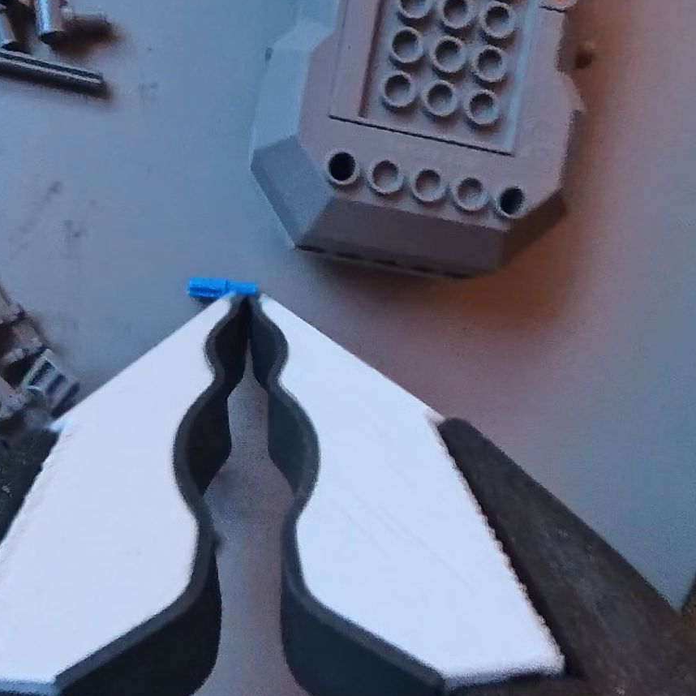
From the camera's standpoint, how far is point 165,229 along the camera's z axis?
0.497 feet

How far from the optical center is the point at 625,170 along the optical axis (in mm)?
177

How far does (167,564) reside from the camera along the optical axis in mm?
72

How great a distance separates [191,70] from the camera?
0.152 meters

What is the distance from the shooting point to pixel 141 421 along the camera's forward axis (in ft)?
0.305

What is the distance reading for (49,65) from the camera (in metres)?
0.140

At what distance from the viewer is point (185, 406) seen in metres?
0.097

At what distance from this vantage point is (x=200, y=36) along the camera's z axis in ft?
0.501
